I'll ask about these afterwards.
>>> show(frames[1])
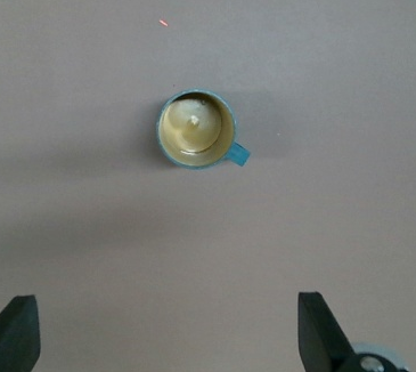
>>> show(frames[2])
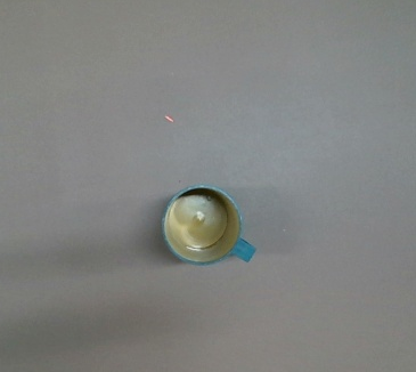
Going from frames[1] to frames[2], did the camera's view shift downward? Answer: no
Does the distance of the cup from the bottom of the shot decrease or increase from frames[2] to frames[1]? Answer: increase
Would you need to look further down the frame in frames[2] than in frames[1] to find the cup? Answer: yes
